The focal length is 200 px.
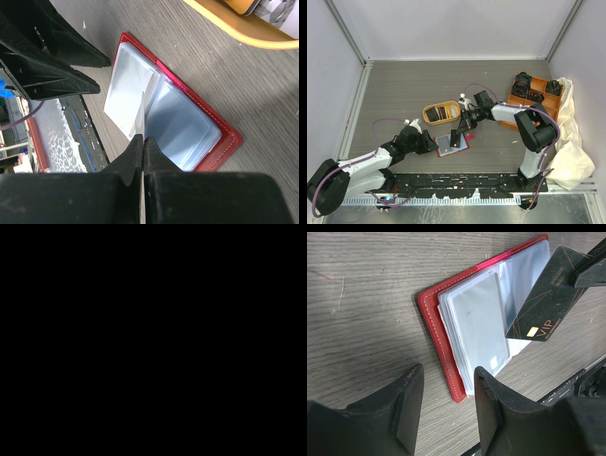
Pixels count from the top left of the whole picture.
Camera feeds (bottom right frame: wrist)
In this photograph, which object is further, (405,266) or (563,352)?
(563,352)

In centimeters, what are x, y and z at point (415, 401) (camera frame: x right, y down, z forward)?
(-2.2, 3.0, 10.5)

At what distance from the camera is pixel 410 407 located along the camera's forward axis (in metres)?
0.09

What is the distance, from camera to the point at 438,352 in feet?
0.49

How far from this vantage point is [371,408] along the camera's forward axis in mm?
70

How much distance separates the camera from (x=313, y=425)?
1.30 inches

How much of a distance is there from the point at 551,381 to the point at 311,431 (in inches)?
13.11

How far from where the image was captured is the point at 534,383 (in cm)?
28.0

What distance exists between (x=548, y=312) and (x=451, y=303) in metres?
0.10

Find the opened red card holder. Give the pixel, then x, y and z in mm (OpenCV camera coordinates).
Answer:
(477,325), at (16, -15, 158)

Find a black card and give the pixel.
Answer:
(545, 296)

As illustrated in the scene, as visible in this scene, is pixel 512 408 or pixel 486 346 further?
pixel 486 346

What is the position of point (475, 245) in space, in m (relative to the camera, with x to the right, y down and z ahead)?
(0.014, -0.075, 0.153)

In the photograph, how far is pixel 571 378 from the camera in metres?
0.37

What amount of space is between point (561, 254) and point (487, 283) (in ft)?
0.18

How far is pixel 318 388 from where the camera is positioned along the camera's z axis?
110 millimetres

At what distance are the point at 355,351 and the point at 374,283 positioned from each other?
0.04 meters

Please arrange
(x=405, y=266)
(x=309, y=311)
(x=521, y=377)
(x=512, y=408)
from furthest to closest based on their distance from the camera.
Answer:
1. (x=521, y=377)
2. (x=405, y=266)
3. (x=309, y=311)
4. (x=512, y=408)

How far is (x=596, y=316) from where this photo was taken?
36.6cm
